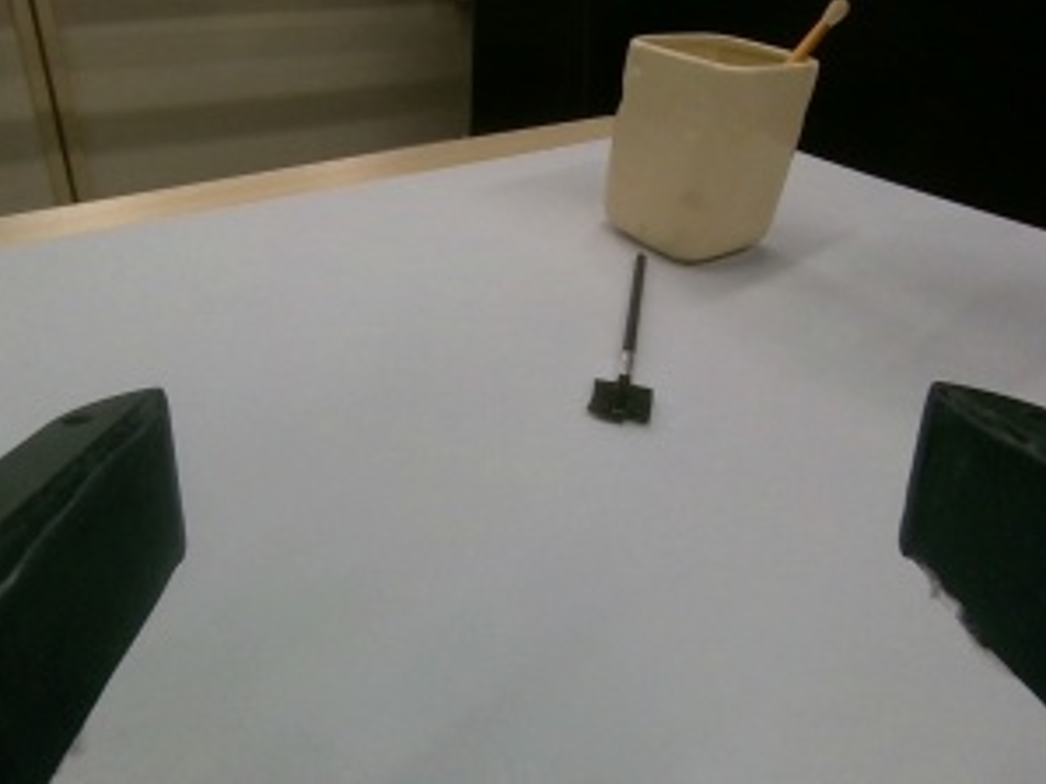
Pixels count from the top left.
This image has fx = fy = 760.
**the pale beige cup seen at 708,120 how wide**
9.8 cm

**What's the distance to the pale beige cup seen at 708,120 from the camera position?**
Looks like 38.7 cm.

